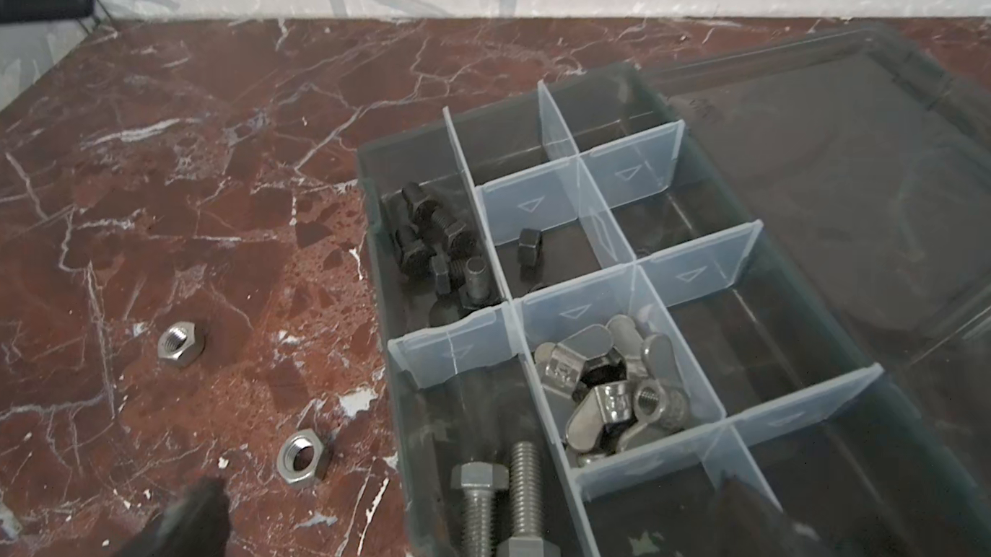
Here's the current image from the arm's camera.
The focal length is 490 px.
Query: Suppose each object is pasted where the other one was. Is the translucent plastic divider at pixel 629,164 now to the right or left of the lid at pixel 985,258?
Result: right
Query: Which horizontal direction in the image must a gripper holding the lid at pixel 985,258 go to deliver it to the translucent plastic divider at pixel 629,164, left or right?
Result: left
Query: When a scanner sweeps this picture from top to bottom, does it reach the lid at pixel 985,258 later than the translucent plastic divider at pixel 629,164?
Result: yes
